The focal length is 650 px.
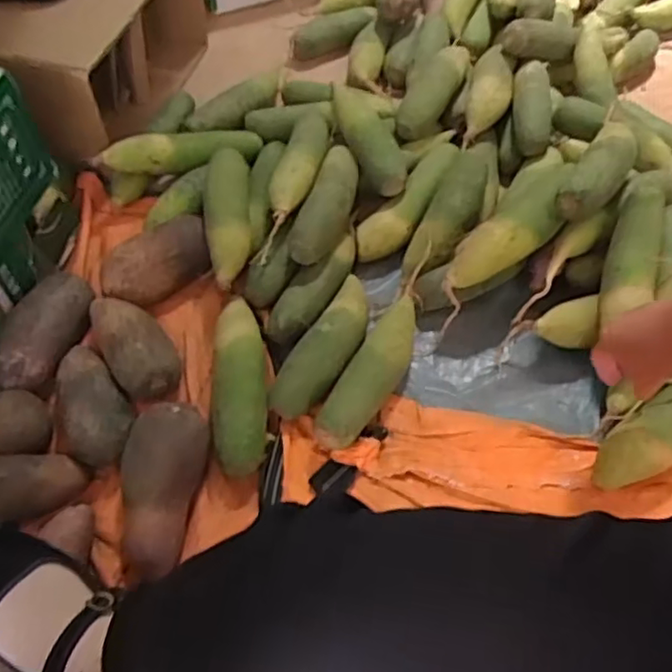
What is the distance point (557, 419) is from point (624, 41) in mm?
705

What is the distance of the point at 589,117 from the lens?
0.887 m

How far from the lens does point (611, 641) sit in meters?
0.229

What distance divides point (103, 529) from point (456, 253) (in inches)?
19.27

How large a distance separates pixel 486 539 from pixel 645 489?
50.0 cm

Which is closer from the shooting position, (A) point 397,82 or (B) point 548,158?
(B) point 548,158

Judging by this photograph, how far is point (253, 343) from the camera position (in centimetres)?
71.7

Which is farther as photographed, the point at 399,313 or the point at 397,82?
the point at 397,82

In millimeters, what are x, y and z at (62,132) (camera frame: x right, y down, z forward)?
(-373, -278, 885)

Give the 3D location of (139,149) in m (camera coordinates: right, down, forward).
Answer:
(-0.261, -0.248, 0.862)

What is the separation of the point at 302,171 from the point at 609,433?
47.6cm

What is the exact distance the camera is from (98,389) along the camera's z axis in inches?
27.05

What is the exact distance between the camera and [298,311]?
0.748 meters

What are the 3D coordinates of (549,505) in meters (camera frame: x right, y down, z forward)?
(0.221, 0.176, 0.672)

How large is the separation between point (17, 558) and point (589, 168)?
699mm

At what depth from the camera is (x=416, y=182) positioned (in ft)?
2.800

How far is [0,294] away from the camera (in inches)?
28.53

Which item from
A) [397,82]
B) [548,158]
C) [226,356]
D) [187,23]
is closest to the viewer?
[226,356]

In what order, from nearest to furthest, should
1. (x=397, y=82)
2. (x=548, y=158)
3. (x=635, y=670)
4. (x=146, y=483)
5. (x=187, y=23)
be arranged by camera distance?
(x=635, y=670)
(x=146, y=483)
(x=548, y=158)
(x=397, y=82)
(x=187, y=23)

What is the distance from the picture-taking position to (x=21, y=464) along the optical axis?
2.031 ft

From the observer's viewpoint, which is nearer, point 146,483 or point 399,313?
point 146,483

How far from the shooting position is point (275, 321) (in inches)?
29.56

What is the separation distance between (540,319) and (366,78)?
522 millimetres
